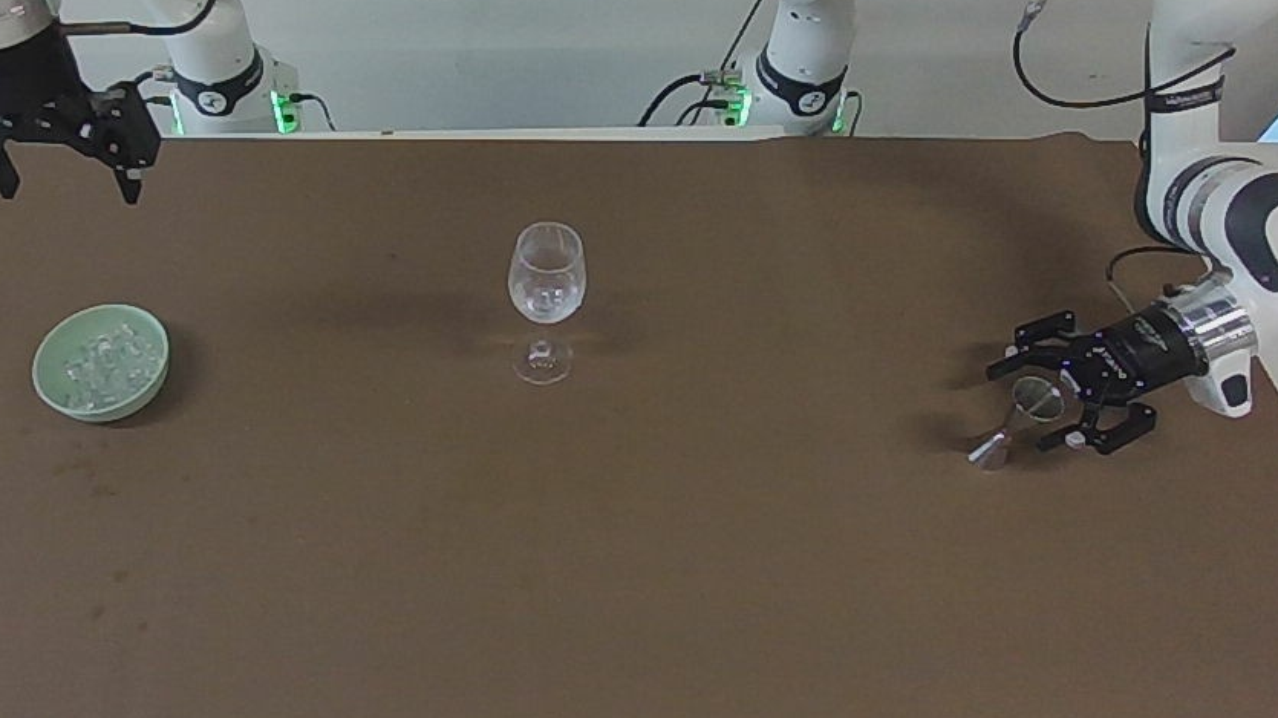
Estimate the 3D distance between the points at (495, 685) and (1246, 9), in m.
0.88
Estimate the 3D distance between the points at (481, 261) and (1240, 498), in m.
0.84
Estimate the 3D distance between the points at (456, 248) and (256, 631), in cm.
49.2
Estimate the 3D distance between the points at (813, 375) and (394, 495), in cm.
47.6
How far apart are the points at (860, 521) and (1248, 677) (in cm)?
35.9
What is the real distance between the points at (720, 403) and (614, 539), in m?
0.20
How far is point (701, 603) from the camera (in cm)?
88.9
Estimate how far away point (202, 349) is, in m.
1.05
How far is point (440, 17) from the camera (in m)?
1.83
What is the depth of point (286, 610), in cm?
87.8
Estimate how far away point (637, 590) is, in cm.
89.6
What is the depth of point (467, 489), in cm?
95.2
